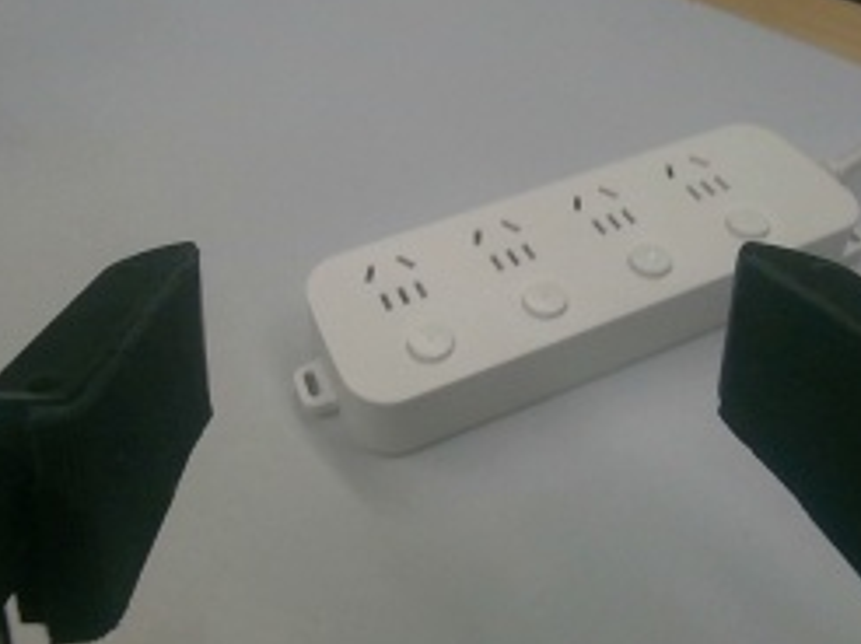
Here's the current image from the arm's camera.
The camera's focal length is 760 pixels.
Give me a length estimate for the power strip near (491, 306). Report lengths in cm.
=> 21.4 cm end to end.
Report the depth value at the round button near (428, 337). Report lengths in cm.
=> 24.5 cm.
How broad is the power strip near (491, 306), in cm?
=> That'd be about 7.1 cm.
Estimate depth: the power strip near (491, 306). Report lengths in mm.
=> I'd say 254 mm.
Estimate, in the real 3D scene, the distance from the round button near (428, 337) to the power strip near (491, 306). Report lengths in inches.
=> 1.0 in
